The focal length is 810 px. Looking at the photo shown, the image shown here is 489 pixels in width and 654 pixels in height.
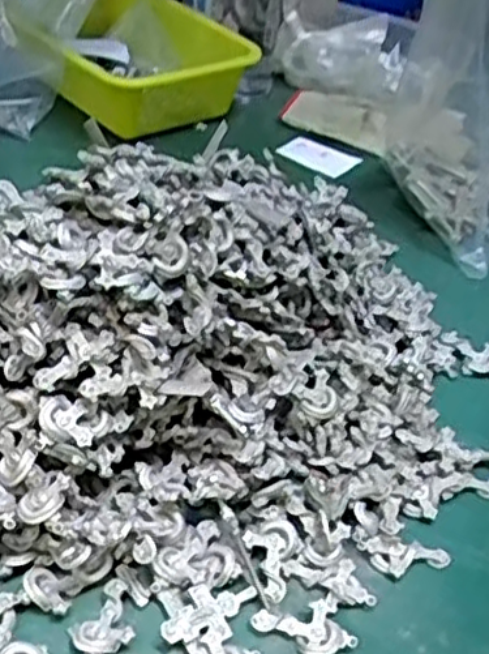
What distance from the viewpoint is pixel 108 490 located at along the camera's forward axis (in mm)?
451

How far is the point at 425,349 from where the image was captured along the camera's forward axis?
580mm

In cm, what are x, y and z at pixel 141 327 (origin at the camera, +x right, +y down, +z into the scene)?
(-5.4, 0.0, 42.5)

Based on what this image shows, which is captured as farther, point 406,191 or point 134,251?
point 406,191

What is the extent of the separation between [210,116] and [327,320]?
1.444 feet

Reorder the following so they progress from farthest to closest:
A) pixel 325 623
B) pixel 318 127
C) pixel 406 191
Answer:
pixel 318 127 > pixel 406 191 > pixel 325 623

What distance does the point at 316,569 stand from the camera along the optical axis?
0.431m

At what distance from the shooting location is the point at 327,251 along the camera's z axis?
54.2 centimetres

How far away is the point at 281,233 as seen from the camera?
521 mm

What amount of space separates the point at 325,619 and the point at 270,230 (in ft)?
0.760

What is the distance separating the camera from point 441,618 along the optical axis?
1.367ft

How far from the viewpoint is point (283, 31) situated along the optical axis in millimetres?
1020

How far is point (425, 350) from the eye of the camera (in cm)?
58.0

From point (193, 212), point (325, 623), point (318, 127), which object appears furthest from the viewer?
point (318, 127)

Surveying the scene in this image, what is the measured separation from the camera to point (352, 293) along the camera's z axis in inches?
22.59

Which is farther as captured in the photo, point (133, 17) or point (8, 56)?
point (133, 17)

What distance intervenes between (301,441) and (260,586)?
0.310 ft

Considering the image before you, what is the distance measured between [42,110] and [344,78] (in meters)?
0.406

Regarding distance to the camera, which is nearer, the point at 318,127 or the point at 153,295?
the point at 153,295

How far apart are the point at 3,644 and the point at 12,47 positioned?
0.673m

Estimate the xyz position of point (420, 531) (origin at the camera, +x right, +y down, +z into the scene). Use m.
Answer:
(0.101, 0.117, 0.461)

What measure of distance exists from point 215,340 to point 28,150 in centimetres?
45.7

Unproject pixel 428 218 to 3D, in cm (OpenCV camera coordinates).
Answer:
(16.6, -9.6, 75.8)
